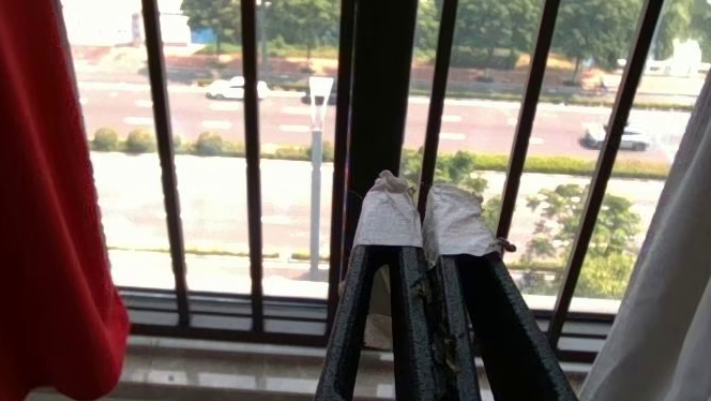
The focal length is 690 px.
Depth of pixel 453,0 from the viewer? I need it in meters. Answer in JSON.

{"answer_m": 0.920}

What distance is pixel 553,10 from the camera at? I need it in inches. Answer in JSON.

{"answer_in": 36.2}

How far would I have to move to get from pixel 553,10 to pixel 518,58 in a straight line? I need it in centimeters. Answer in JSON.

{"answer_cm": 7.9}

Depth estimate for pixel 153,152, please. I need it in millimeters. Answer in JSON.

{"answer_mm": 1083}

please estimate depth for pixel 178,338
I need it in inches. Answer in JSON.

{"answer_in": 47.9}

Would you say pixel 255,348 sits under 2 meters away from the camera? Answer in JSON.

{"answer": true}

